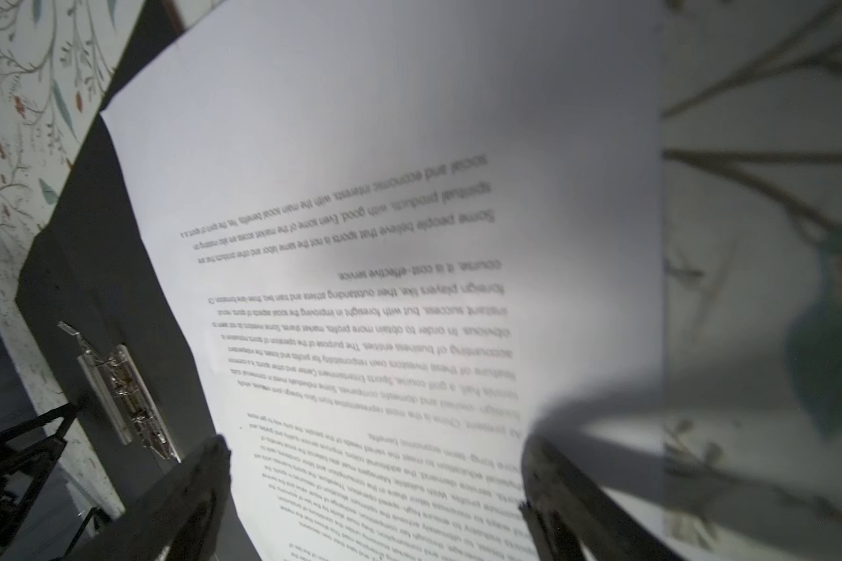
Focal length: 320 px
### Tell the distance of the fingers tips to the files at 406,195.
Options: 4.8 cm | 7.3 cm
7.3 cm

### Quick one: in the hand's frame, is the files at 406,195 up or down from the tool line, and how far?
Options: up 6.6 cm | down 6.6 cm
up 6.6 cm

